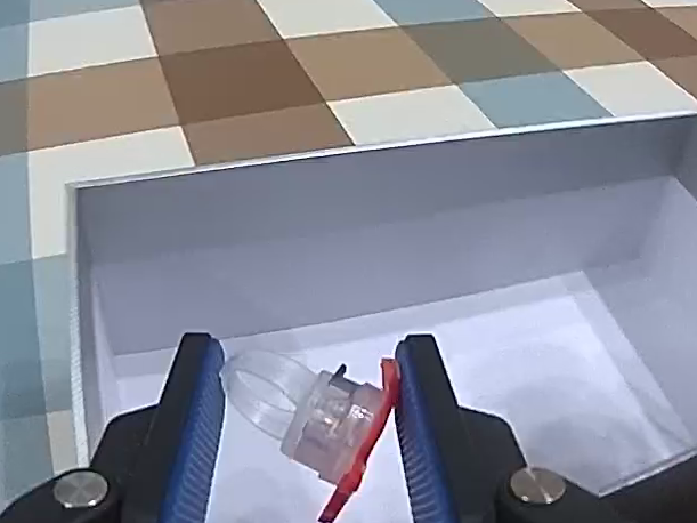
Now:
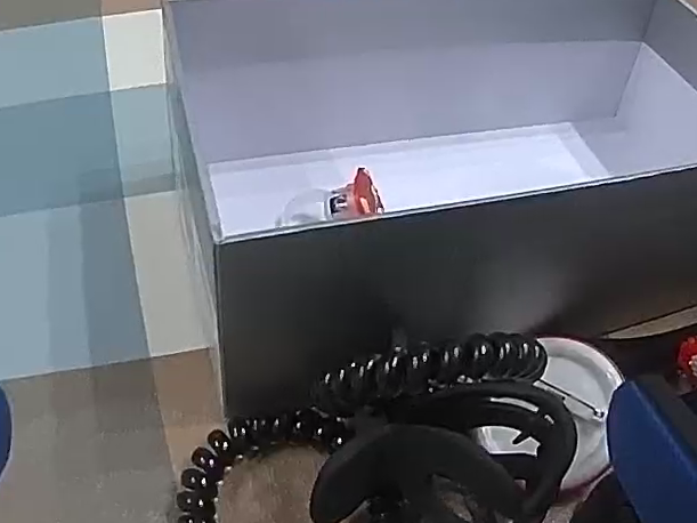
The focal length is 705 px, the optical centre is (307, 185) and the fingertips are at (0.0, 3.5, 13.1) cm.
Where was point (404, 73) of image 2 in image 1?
[376, 241]
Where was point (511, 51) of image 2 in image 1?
[513, 206]
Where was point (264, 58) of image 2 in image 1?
[198, 244]
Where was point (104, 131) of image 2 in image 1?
[25, 316]
